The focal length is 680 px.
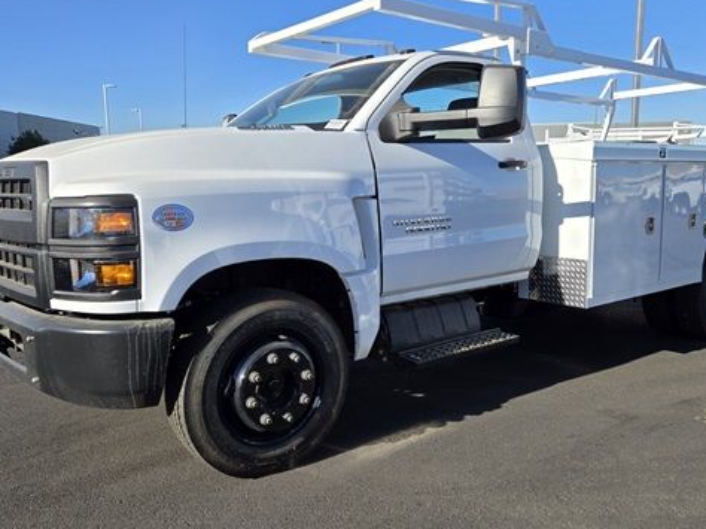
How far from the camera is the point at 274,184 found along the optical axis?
10.9ft

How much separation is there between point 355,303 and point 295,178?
76 centimetres

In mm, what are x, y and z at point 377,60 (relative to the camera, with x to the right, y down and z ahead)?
(157, -1298, 4330)

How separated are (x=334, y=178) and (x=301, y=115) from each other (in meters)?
0.78

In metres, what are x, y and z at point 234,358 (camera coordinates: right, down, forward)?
(-0.57, 0.45, 3.30)

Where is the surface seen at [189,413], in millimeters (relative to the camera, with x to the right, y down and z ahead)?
(-754, 689, 3167)

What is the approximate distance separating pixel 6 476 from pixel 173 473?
33.2 inches

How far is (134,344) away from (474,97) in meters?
2.76

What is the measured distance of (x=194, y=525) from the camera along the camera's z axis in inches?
117

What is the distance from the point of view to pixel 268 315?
331cm

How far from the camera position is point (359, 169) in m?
3.62

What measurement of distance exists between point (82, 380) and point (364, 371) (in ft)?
8.62

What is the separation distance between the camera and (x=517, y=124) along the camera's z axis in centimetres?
366

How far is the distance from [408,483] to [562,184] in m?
2.43

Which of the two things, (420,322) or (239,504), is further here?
(420,322)

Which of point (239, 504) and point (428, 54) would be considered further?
point (428, 54)

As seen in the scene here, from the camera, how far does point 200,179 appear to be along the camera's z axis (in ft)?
10.2

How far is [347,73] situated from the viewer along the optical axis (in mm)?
4342

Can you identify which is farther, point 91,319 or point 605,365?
point 605,365

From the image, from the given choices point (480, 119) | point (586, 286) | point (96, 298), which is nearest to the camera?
point (96, 298)

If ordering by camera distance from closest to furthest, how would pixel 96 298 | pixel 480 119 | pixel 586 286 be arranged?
pixel 96 298, pixel 480 119, pixel 586 286

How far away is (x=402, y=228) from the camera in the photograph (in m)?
3.83

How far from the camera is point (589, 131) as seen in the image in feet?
27.9
